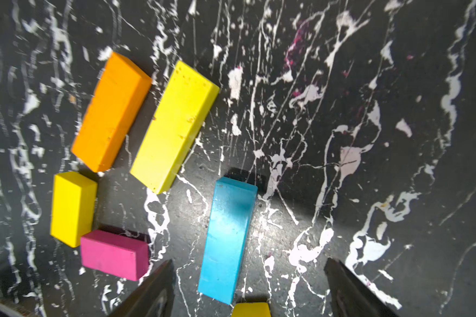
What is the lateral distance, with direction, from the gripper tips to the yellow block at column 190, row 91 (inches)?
Roughly 1.7 inches left for the yellow block at column 190, row 91.
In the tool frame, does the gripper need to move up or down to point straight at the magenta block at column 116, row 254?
To aim directly at the magenta block at column 116, row 254, the end effector must shift, in its own frame, down.
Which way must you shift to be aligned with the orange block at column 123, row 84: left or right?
Easy: left.
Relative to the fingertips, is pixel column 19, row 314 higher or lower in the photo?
Pixel column 19, row 314 is lower in the photo.
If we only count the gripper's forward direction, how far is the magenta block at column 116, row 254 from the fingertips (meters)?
About 0.048 meters along the axis.
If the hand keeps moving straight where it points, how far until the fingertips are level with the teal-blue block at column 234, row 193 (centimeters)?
Estimated 4.3 centimeters.
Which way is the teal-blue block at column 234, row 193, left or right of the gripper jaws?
Hmm, left.
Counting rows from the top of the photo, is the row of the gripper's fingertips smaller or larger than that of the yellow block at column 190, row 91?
The row number is larger for the gripper's fingertips.
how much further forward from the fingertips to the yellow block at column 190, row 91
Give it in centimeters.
About 6.8 centimeters, forward only.
